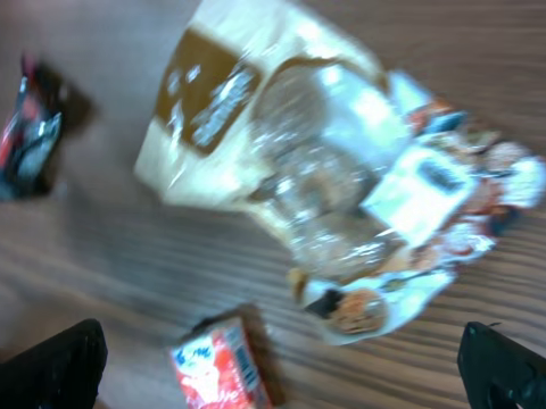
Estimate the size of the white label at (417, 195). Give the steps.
Actual size ≈ 4.9 cm
Edge pixels: (392, 227), (449, 158)
Size in pixels = sqrt((449 - 392)^2 + (227 - 158)^2) = 89 px
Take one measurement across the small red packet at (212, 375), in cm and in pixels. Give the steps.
Actual size ≈ 5.2 cm
Edge pixels: (181, 387), (252, 362)
Size in pixels = sqrt((252 - 181)^2 + (387 - 362)^2) = 75 px
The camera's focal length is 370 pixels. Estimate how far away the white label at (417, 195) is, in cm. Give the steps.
Depth = focal length * actual size / size in pixels = 370 * 4.9 / 89 = 20.4 cm
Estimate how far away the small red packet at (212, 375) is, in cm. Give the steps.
Depth = focal length * actual size / size in pixels = 370 * 5.2 / 75 = 25.7 cm
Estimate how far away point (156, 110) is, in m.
0.257
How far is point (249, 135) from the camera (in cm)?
22.2
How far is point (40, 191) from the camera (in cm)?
34.1
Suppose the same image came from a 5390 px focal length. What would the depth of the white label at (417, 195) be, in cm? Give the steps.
Depth = focal length * actual size / size in pixels = 5390 * 4.9 / 89 = 296.8 cm
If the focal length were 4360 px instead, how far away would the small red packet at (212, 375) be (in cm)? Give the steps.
Depth = focal length * actual size / size in pixels = 4360 * 5.2 / 75 = 302.3 cm
